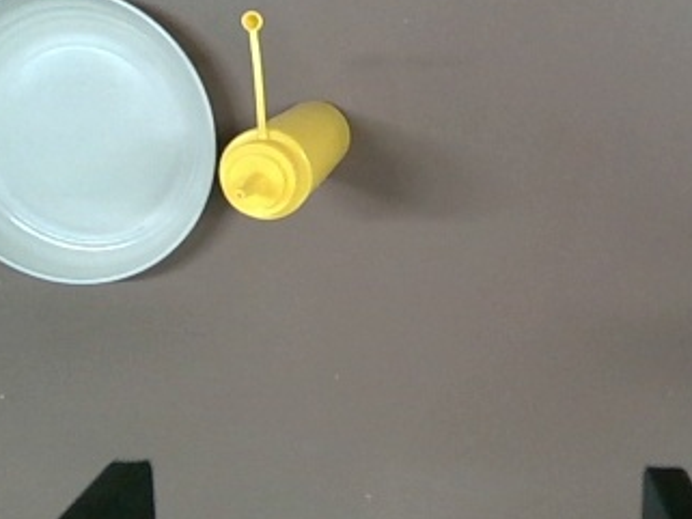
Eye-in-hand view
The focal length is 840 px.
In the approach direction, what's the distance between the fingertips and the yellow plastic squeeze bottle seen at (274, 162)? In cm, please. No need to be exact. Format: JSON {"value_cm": 25}
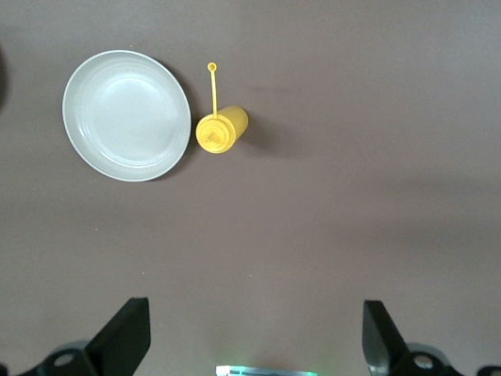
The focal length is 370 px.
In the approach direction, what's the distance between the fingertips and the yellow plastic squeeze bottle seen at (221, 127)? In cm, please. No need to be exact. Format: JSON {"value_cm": 27}
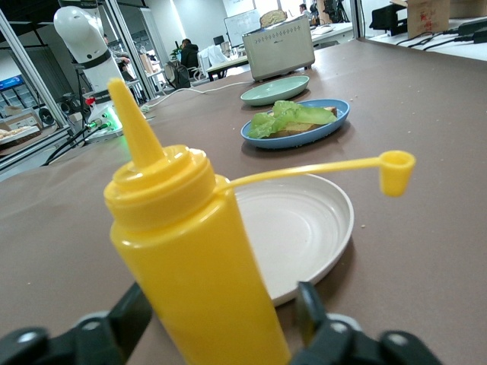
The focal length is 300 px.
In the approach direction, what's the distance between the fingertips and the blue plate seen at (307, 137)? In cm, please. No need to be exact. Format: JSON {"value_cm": 30}
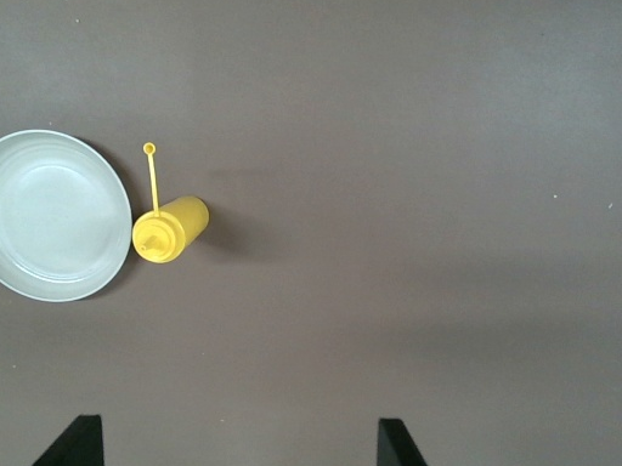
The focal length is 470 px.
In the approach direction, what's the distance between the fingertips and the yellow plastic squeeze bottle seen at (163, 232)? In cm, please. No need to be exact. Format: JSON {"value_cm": 25}
